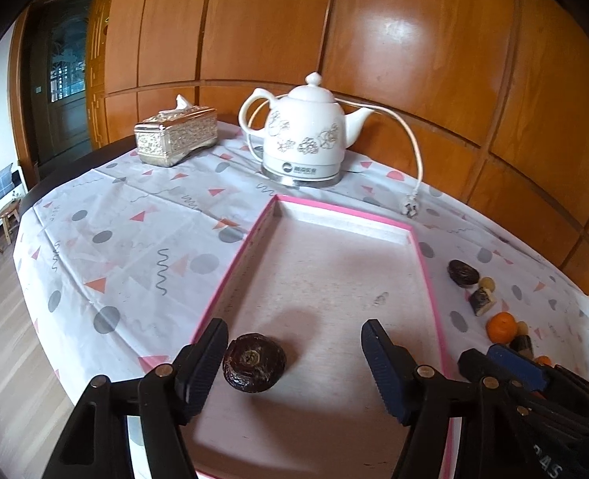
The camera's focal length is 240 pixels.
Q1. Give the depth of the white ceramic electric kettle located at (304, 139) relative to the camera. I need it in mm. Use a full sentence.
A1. Measured from the camera, the white ceramic electric kettle located at (304, 139) is 357 mm away.

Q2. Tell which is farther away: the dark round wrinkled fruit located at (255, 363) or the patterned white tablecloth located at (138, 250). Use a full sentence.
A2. Of the dark round wrinkled fruit located at (255, 363) and the patterned white tablecloth located at (138, 250), the camera is farther from the patterned white tablecloth.

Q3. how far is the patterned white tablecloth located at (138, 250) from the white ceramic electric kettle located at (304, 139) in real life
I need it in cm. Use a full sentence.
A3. Going straight from the white ceramic electric kettle located at (304, 139) to the patterned white tablecloth located at (138, 250) covers 28.2 cm.

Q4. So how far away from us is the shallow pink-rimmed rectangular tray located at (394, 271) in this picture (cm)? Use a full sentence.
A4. The distance between the lens and the shallow pink-rimmed rectangular tray located at (394, 271) is 26.1 cm.

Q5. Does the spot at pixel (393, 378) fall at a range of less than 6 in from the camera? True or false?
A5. True.

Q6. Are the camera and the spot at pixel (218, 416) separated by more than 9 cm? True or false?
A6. True.

